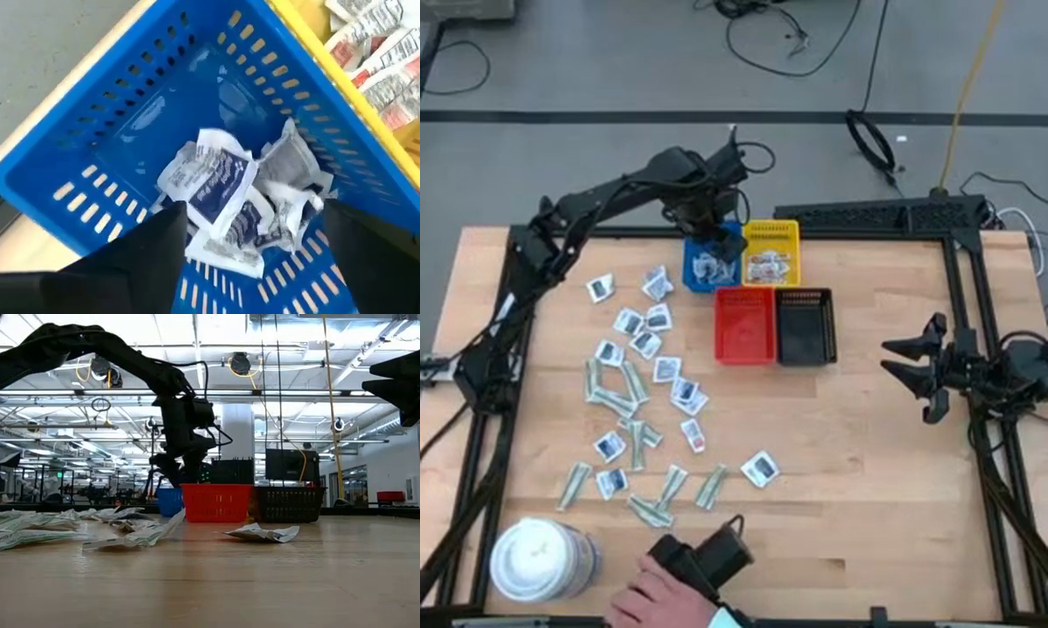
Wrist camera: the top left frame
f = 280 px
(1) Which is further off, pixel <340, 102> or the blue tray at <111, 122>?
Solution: The blue tray at <111, 122>.
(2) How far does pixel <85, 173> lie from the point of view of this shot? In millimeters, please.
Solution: ~138 mm.
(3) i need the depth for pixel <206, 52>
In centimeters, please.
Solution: ~14.5 cm.
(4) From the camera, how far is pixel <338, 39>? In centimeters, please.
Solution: ~13.7 cm.
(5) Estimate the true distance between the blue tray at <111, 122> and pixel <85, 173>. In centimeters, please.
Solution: ~2.8 cm.
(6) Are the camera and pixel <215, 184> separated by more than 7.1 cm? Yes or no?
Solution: Yes.
